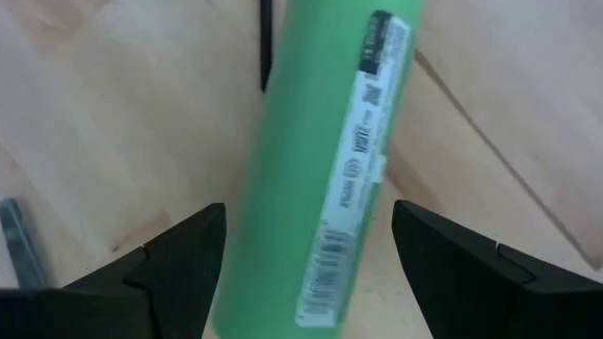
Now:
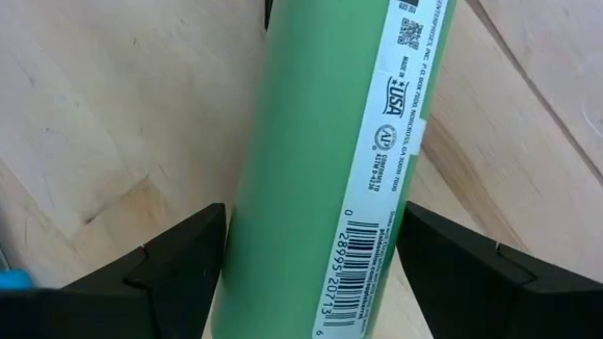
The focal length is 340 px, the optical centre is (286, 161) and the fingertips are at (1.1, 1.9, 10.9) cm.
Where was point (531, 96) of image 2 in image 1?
[477, 138]
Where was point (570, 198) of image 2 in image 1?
[516, 220]
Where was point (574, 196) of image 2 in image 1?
[519, 218]
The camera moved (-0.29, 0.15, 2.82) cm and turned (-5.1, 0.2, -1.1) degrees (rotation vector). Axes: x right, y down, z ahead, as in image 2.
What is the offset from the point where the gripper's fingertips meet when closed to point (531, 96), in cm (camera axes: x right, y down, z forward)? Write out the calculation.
In image 1: (477, 138)
Lens distortion: small
Corrected for the turn = (477, 138) rotated by (5.1, -0.2, 1.1) degrees = (478, 111)
Disparity in x = 478 - 531 = -53 px
Pixels from centre = 478 - 286 = 192 px
Depth = (focal length * move right - pixels from centre * move ahead) / disparity = (340 * (-0.29) - 192 * 2.82) / (-53) = (-98.6 - 541.44) / (-53) = -640.04 / (-53) = 12.1 cm
Right of the camera: about 8.9 cm
Down from the camera: about -2.4 cm
From the fingertips = (right, down, depth) - fingertips = (8.9, -2.4, 12.1) - (1.1, 1.9, 10.9) = (7.8, -4.3, 1.2) cm
If I closed now, would that point be between the fingertips? no
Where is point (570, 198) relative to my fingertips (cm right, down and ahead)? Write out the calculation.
In image 1: (516, 220)
Lens distortion: small
Corrected for the turn = (516, 220) rotated by (5.1, -0.2, 1.1) degrees = (511, 193)
Disparity in x = 511 - 570 = -59 px
Pixels from centre = 511 - 286 = 225 px
Depth = (focal length * move right - pixels from centre * move ahead) / disparity = (340 * (-0.29) - 225 * 2.82) / (-59) = (-98.6 - 634.5) / (-59) = -733.1 / (-59) = 12.4 cm
Right of the camera: about 10.5 cm
Down from the camera: about 1.3 cm
From the fingertips = (right, down, depth) - fingertips = (10.5, 1.3, 12.4) - (1.1, 1.9, 10.9) = (9.4, -0.6, 1.5) cm
If I closed now, would that point be between the fingertips? no
